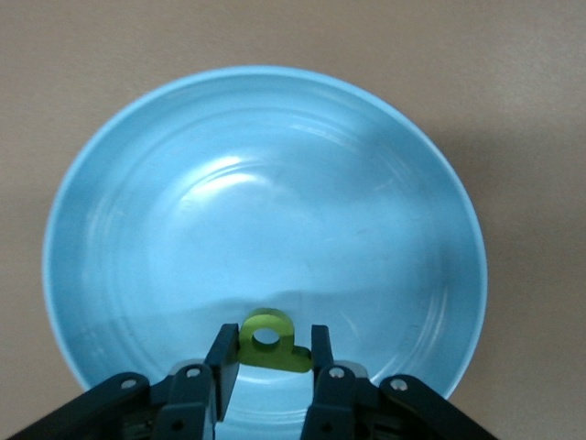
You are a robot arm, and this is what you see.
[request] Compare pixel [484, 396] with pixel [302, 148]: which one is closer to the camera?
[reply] pixel [302, 148]
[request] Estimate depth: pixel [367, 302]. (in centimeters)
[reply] 17.9
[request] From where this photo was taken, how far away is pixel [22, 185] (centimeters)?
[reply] 17.8
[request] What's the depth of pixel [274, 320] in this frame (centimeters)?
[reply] 15.0
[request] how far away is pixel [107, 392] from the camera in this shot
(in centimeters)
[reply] 10.5
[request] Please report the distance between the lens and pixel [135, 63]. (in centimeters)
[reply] 16.4
